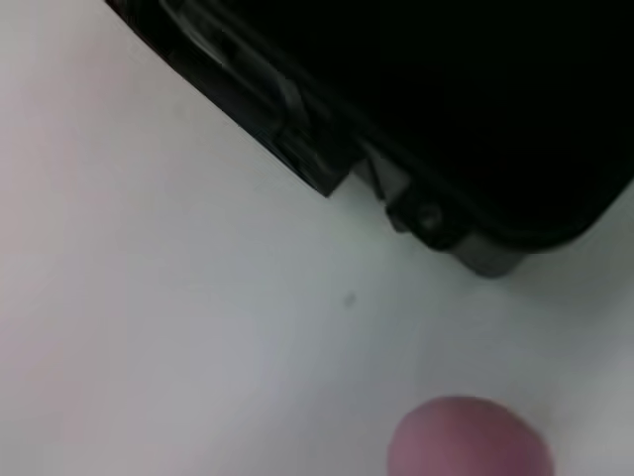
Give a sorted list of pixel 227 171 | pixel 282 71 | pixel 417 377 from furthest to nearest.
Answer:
1. pixel 227 171
2. pixel 417 377
3. pixel 282 71

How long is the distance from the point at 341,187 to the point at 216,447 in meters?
0.118

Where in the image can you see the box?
[475,99]

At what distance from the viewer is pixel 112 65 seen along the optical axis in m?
0.294

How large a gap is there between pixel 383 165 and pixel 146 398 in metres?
0.153

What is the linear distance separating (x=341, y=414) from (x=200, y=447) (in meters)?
0.059

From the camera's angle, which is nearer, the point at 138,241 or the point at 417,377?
the point at 417,377

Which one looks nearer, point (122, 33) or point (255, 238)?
point (255, 238)

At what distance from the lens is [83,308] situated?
0.890 feet

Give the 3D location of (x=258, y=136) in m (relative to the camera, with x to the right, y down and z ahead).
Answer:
(-0.017, -0.039, 0.249)

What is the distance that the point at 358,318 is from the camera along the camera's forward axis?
0.247 meters

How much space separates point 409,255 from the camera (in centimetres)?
24.7

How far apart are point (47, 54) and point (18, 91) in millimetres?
23

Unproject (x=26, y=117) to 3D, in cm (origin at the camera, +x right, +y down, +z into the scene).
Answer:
(-13.2, -5.5, 29.8)

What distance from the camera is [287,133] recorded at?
200mm

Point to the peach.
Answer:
[466,441]

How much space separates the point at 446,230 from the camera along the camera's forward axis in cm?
15.0

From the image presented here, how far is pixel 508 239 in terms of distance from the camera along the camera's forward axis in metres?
0.145

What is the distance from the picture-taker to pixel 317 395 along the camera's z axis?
24.4 centimetres
